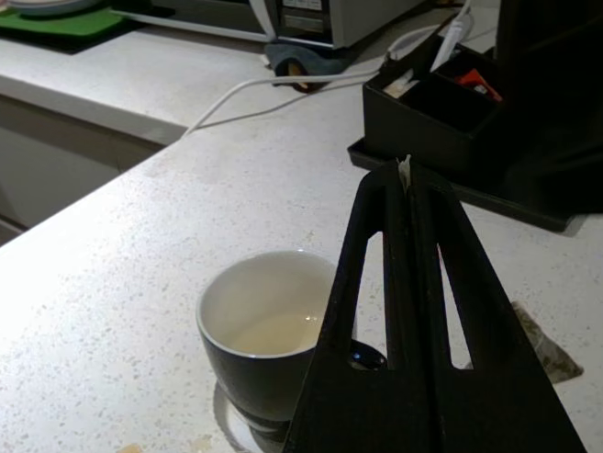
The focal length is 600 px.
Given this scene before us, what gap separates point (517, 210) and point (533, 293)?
98 mm

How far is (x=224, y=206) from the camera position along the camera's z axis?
24.34 inches

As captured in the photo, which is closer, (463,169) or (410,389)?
(410,389)

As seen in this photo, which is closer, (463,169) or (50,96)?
(463,169)

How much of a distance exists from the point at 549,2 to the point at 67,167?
0.84m

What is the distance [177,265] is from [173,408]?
6.33 inches

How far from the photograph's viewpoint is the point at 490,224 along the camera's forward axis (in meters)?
0.54

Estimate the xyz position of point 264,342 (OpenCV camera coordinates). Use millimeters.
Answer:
(-23, 78, 416)

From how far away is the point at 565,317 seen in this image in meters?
0.44

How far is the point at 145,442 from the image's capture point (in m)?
0.41

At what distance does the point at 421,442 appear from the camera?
0.252 ft

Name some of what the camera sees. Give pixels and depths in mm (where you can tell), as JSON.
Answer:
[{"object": "black compartment box", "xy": [429, 120]}, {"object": "black tray", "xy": [596, 109], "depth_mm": 673}]

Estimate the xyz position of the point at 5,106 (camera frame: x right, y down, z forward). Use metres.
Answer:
(-0.526, -0.218, 1.111)

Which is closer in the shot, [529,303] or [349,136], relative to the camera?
[529,303]

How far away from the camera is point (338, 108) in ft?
2.52

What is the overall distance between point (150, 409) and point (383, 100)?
34.6cm

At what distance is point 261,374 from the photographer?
1.114 ft

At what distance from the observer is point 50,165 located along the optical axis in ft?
3.70
